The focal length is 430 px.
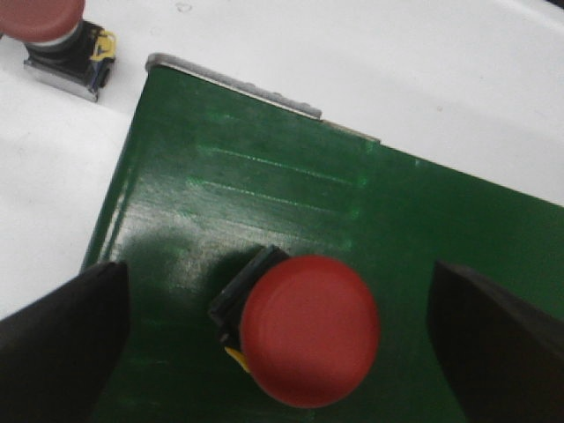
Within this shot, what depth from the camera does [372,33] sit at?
0.296 metres

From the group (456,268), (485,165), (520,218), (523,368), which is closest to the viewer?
(523,368)

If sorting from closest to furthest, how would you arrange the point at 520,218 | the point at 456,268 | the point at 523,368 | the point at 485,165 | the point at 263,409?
the point at 523,368 < the point at 456,268 < the point at 263,409 < the point at 520,218 < the point at 485,165

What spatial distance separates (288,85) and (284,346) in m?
0.198

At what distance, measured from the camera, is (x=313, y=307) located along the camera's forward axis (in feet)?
0.366

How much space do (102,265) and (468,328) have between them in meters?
0.077

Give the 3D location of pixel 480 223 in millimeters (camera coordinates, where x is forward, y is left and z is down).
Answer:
(216, -98, 16)

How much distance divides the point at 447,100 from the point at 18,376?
0.983 ft

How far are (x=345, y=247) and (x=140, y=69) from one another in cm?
15.8

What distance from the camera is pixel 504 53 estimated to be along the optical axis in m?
0.321

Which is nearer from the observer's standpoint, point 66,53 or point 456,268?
point 456,268

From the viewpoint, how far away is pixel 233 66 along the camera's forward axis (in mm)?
268

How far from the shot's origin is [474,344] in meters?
0.085

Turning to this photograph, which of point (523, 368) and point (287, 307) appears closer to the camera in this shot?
point (523, 368)

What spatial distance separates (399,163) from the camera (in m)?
0.208

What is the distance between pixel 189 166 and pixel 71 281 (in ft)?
0.338

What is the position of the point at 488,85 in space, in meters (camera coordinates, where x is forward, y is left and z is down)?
(0.314, -0.148, -0.077)

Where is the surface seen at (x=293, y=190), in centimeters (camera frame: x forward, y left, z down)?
(19.4, -0.5, -0.1)

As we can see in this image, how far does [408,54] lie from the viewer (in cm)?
30.1

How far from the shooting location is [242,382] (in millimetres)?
180

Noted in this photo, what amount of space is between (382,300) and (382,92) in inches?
5.92

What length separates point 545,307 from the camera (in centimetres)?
22.0

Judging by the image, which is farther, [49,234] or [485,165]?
[485,165]
